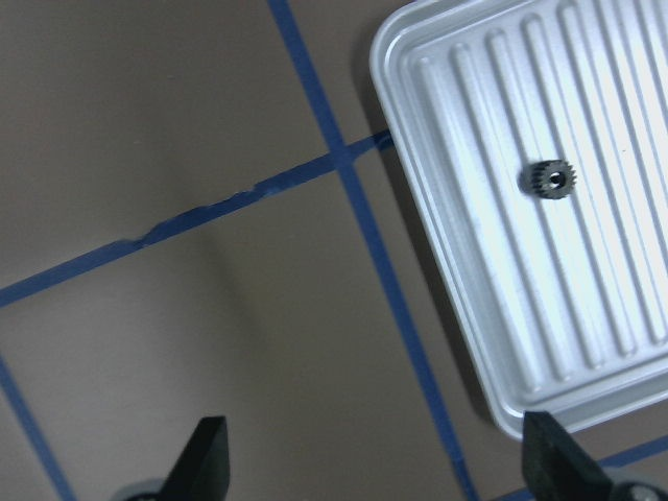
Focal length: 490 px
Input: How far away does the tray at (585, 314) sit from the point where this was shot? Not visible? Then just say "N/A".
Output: around 11.3 in
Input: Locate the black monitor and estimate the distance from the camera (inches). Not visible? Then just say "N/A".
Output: N/A
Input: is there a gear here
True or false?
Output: true
